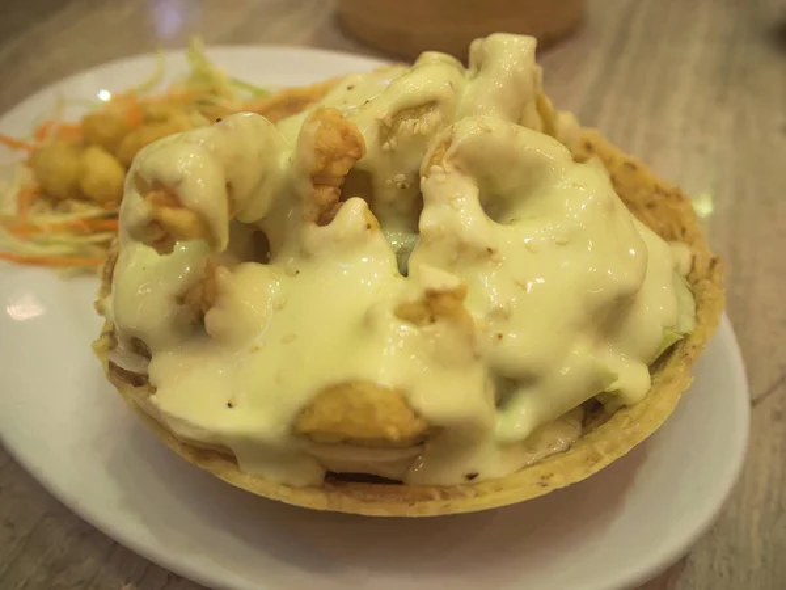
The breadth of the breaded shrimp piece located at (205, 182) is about 2.8 centimetres.
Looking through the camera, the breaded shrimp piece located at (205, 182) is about 28.3 centimetres away.
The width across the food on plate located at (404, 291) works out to 15.6 centimetres.
